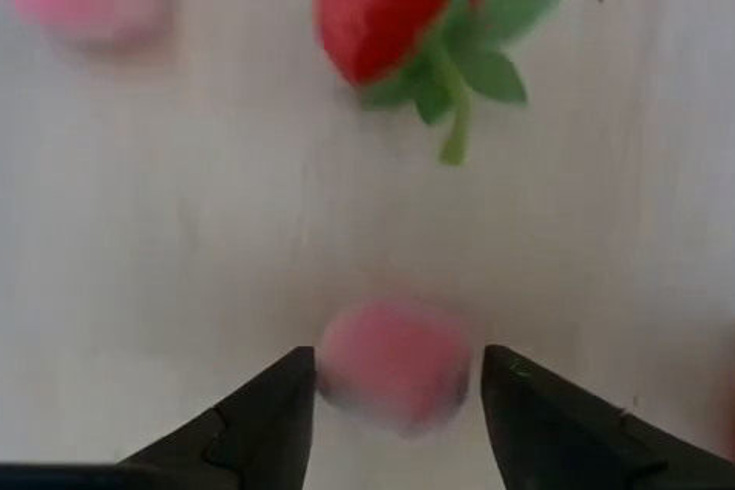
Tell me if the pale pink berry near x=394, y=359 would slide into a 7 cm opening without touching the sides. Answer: yes
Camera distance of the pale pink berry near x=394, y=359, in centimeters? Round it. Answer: 11 cm
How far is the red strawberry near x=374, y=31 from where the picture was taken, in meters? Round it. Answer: 0.09 m
